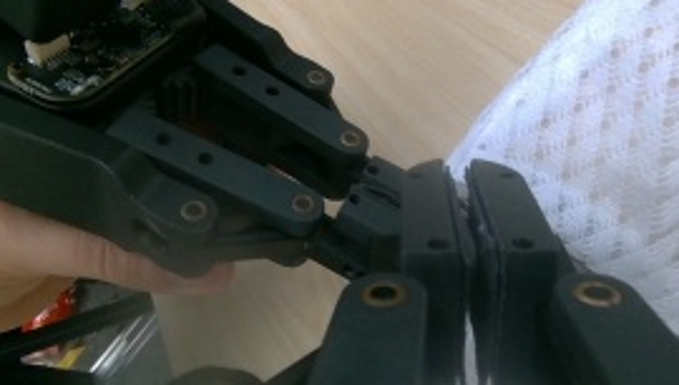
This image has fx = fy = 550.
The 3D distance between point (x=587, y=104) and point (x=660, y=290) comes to 4cm.
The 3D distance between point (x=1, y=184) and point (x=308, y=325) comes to 12cm.
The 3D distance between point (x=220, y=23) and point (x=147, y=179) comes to 6cm.
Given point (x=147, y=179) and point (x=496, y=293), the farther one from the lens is point (x=147, y=179).
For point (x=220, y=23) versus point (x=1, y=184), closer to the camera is point (x=1, y=184).
